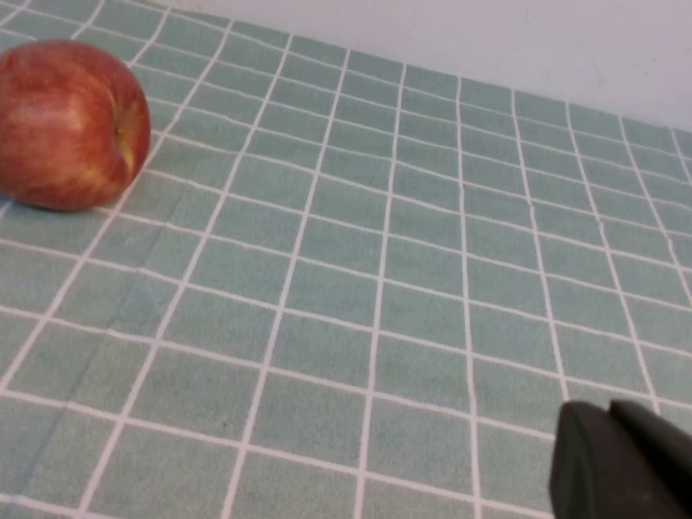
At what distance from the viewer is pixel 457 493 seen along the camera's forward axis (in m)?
0.289

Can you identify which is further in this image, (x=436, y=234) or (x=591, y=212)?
(x=591, y=212)

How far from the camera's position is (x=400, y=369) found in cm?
32.7

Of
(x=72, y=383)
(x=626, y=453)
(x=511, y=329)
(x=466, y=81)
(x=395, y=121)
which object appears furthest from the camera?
(x=466, y=81)

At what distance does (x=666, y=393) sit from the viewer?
1.177 feet

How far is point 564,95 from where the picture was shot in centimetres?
58.8

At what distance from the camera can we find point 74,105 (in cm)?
30.4

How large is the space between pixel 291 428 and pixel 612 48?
0.444 meters

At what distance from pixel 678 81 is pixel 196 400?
19.98 inches

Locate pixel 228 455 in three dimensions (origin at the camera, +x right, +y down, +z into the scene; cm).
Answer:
(-4.6, 8.0, 27.6)

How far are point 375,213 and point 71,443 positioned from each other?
22.1cm

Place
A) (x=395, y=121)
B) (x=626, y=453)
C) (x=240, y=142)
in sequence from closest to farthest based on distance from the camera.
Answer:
(x=626, y=453)
(x=240, y=142)
(x=395, y=121)

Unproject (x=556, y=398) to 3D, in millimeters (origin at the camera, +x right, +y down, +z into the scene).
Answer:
(113, 68, 338)

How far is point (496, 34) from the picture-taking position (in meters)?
0.549

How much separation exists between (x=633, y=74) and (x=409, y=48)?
195 mm

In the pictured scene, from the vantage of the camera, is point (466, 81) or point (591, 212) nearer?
point (591, 212)

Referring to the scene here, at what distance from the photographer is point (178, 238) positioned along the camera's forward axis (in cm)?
35.5

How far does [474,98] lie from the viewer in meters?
0.553

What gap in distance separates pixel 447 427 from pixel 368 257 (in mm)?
112

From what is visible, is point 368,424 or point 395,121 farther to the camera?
point 395,121

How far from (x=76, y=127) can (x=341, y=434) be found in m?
0.188

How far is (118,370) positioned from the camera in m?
0.291

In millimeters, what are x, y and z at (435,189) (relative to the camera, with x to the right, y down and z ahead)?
(66, -53, 444)
